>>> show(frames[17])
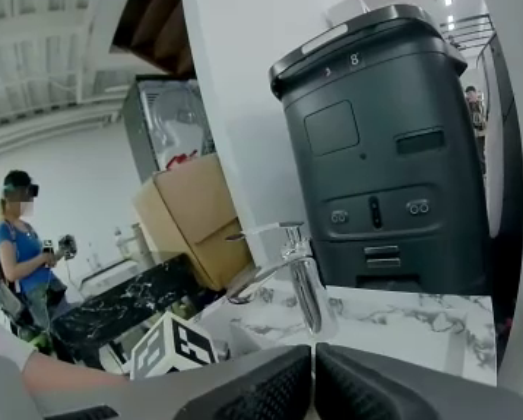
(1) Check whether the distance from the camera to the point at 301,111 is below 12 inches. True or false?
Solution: false
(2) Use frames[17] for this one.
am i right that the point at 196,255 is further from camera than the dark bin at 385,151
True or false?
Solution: true
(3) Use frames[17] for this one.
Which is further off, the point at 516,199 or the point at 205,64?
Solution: the point at 205,64
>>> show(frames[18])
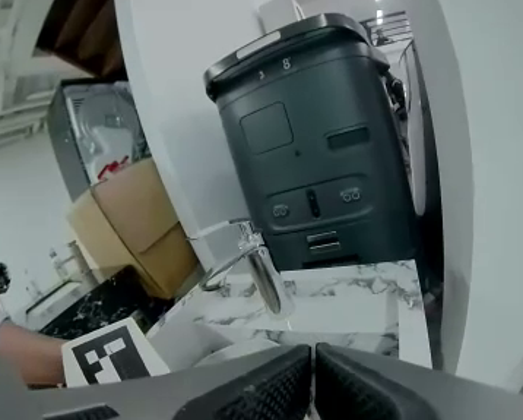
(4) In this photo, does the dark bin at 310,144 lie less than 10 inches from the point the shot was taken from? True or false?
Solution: false
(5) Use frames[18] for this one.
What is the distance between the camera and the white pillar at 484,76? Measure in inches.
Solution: ~6.5 inches
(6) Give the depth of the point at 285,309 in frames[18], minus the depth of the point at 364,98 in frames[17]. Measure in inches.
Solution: -6.3 inches
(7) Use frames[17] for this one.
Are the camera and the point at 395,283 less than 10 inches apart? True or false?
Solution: false
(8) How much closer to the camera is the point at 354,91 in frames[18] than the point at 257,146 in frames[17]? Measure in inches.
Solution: 13.5 inches
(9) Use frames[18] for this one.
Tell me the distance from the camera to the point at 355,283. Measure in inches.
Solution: ~12.4 inches
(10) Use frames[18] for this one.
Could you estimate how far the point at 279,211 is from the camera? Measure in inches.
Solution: ~29.0 inches
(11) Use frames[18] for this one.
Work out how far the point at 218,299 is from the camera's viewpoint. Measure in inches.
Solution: ~19.1 inches
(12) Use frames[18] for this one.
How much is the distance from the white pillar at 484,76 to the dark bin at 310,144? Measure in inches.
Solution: ~18.5 inches
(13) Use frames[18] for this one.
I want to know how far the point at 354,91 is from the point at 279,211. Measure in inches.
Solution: ~16.9 inches
